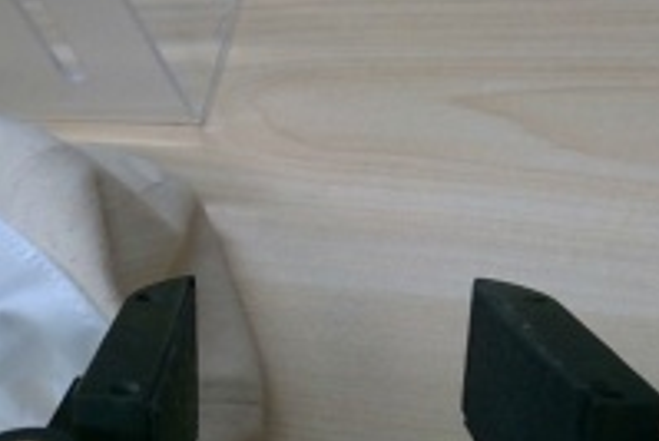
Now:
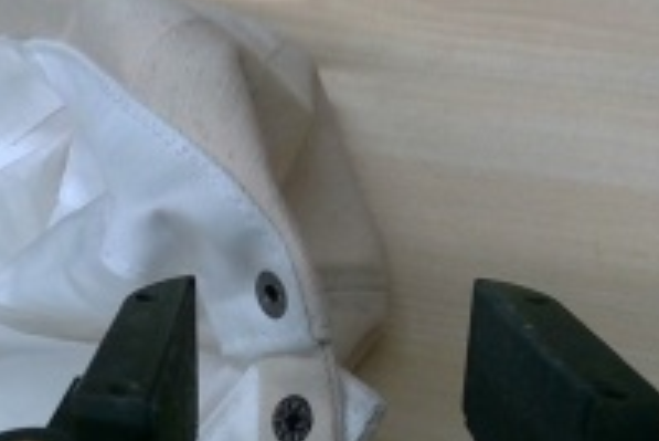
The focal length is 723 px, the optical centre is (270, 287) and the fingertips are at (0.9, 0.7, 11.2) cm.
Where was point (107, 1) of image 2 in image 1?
out of view
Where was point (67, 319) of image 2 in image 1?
out of view
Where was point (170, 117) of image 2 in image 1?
[25, 230]
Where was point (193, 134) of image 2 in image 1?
[43, 243]
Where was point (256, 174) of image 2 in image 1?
[95, 276]
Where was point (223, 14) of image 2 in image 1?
[114, 155]
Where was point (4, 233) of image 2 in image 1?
out of view
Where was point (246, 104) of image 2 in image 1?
[94, 216]
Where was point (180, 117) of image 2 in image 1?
[33, 229]
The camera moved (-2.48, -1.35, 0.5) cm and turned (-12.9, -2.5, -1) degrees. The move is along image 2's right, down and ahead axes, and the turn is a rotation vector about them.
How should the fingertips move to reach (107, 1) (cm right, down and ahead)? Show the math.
Same point in image 1: out of view, so can't triangulate
Depth by eye ≈ 16.3 cm
Right of the camera = (x − centre x) × depth ÷ focal length = (107 − 270) × 16.3 ÷ 723 = -3.7 cm
Down from the camera = (y − centre y) × depth ÷ focal length = (1 − 287) × 16.3 ÷ 723 = -6.4 cm
From the fingertips = (right, down, depth) − fingertips = (-3.7, -6.4, 16.3) − (0.9, 0.7, 11.2) = (-4.6, -7.1, 5.1) cm
Is that point where the fingertips would close? no
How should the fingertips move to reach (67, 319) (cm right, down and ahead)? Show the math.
Same point in image 1: out of view, so can't triangulate
Depth by eye ≈ 17.5 cm
Right of the camera = (x − centre x) × depth ÷ focal length = (67 − 270) × 17.5 ÷ 723 = -4.9 cm
Down from the camera = (y − centre y) × depth ÷ focal length = (319 − 287) × 17.5 ÷ 723 = 0.8 cm
From the fingertips = (right, down, depth) − fingertips = (-4.9, 0.8, 17.5) − (0.9, 0.7, 11.2) = (-5.8, 0.1, 6.3) cm
Is that point where the fingertips would close? no
